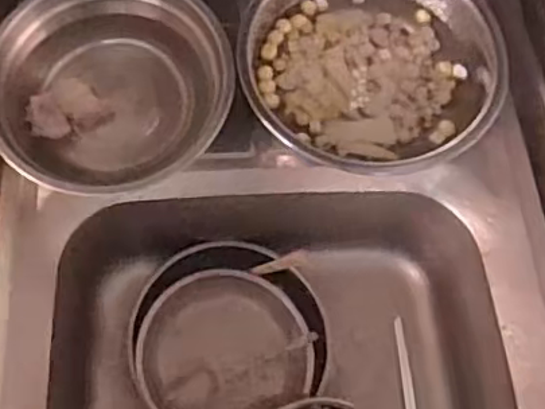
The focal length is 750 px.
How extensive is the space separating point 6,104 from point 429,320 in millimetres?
502

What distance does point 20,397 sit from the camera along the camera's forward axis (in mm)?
642

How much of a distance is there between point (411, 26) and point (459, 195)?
0.585 ft

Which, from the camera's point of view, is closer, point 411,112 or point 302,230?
point 411,112

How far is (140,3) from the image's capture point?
690mm

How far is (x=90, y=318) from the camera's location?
783mm

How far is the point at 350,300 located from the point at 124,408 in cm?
28.6

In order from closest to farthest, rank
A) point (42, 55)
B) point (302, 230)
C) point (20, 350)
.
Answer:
1. point (20, 350)
2. point (42, 55)
3. point (302, 230)

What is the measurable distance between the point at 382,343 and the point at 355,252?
10.9cm

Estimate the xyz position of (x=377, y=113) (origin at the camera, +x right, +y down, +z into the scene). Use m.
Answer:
(0.101, -0.089, 0.746)

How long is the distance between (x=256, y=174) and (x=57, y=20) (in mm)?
243

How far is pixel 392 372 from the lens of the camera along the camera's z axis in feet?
2.800

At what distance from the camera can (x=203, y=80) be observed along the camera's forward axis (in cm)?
73.6

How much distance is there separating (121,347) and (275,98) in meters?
0.308

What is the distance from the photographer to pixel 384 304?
34.61 inches

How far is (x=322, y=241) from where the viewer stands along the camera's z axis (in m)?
0.926

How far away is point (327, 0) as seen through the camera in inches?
30.85

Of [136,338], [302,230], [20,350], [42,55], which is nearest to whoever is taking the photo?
[20,350]

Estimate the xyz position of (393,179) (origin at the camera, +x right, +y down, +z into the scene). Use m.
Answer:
(0.113, -0.025, 0.734)

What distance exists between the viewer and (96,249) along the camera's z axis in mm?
787

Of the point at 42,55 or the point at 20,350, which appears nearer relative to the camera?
the point at 20,350

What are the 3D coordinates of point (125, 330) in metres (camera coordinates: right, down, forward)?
(-0.157, 0.134, 0.801)

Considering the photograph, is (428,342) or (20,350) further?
(428,342)
